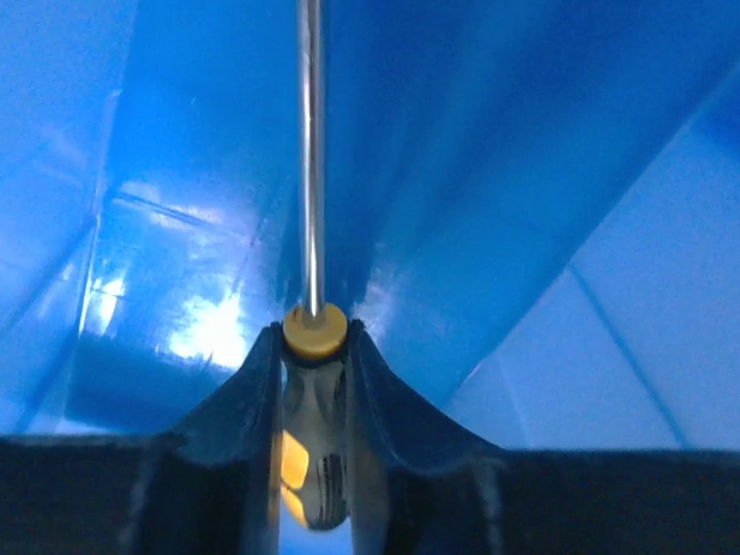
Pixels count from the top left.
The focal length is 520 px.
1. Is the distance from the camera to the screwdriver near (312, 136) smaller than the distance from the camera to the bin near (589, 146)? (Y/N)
Y
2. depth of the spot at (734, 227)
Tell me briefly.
Around 0.117 metres.
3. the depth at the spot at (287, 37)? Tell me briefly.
About 0.113 metres.
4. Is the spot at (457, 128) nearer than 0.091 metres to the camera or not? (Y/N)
N
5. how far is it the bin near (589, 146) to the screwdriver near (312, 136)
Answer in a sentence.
I get 0.071 metres.
